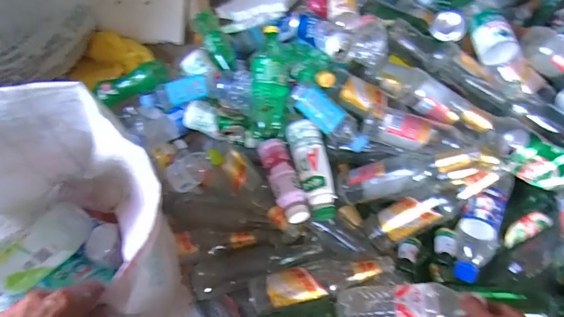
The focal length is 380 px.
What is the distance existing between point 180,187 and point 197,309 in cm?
24.7

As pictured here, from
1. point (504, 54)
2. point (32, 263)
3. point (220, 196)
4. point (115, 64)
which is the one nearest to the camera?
point (32, 263)

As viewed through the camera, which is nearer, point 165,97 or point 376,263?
point 376,263

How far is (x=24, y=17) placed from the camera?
0.803m

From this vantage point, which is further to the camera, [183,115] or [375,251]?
[183,115]

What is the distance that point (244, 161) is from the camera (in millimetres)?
794

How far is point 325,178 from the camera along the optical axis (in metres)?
0.724

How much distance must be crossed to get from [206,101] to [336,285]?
0.475 metres

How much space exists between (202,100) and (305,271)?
0.435 metres

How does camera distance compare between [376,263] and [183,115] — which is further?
[183,115]

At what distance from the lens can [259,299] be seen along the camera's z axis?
694mm

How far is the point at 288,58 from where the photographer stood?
0.848 m

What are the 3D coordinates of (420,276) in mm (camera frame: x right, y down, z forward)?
(281, 241, 778)

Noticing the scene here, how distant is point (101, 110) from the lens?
459 millimetres

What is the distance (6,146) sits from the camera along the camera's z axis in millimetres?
552

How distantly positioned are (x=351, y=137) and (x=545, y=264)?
0.431 metres

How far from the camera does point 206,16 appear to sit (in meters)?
1.006

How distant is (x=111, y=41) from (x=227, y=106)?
40.8 centimetres

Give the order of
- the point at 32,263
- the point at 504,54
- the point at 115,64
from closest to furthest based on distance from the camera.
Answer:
1. the point at 32,263
2. the point at 504,54
3. the point at 115,64

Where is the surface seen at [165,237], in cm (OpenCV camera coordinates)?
(-19.7, 13.4, 64.5)

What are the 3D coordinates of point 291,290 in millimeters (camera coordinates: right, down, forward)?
(16, 235, 679)

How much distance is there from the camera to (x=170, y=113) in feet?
2.926

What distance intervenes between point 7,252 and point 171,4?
757 millimetres
